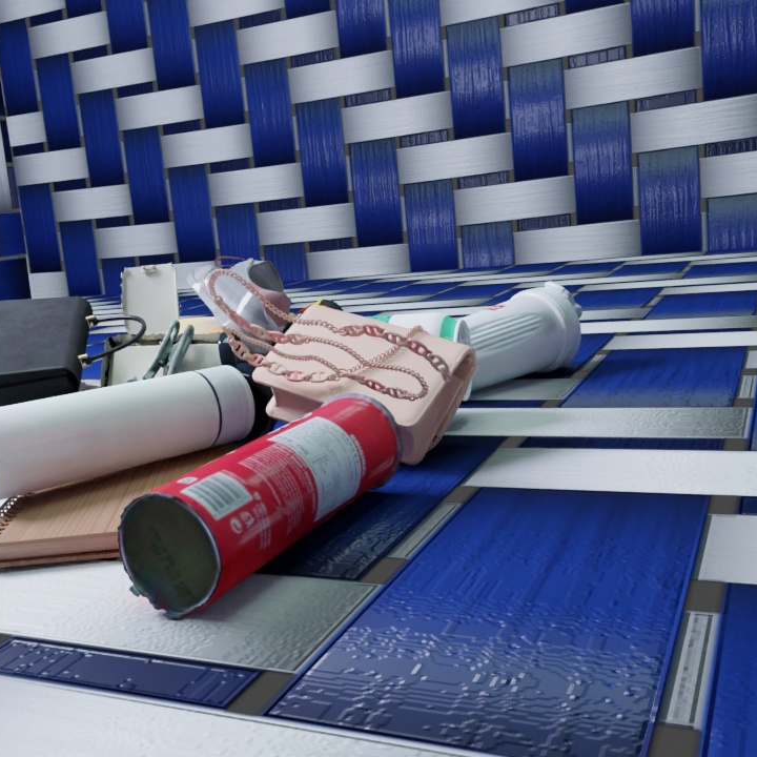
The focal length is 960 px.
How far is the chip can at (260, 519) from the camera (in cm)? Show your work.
Edge pixels: (127, 575), (398, 438)
Actual size across the view ≈ 18.8 cm
Size in pixels = sqrt((398 - 127)^2 + (575 - 438)^2) = 304 px
Depth = focal length * actual size / size in pixels = 960 * 18.8 / 304 = 59.4 cm
